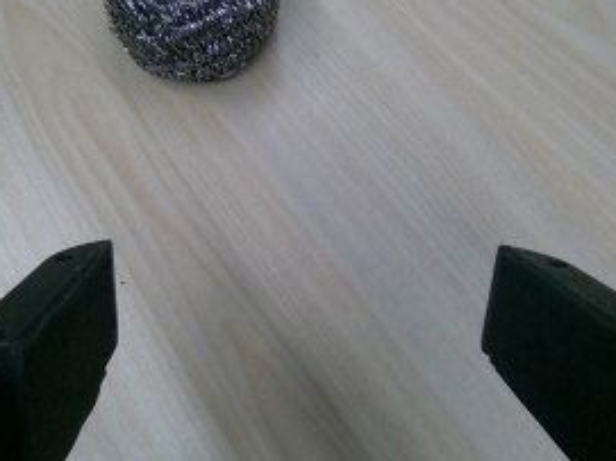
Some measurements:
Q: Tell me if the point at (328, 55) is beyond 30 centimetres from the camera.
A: no
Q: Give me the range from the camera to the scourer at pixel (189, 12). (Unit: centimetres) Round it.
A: 14 centimetres
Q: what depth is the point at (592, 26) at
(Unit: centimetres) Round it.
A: 19 centimetres
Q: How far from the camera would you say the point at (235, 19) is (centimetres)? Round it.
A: 15 centimetres
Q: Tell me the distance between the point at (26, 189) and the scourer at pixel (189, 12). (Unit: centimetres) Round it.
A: 8 centimetres
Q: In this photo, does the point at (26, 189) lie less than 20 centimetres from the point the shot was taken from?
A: yes
